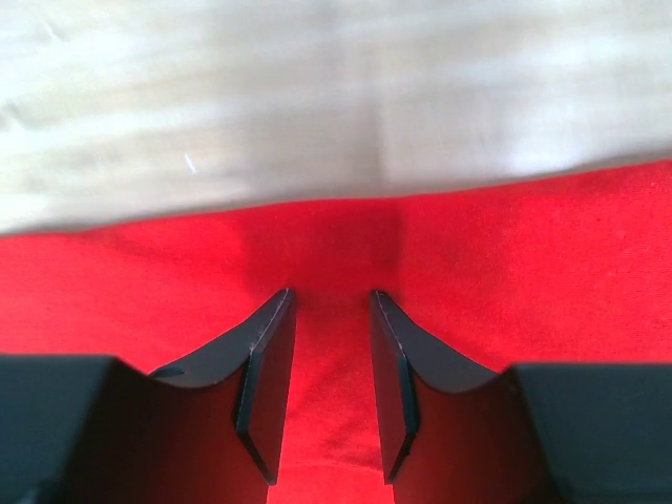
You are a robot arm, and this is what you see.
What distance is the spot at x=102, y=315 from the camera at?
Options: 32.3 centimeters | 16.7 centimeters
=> 16.7 centimeters
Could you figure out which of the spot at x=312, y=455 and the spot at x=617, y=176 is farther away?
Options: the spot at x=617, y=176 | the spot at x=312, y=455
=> the spot at x=312, y=455
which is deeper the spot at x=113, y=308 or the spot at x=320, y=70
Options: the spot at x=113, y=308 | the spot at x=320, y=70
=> the spot at x=113, y=308
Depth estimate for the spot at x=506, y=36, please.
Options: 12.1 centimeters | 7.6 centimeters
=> 12.1 centimeters
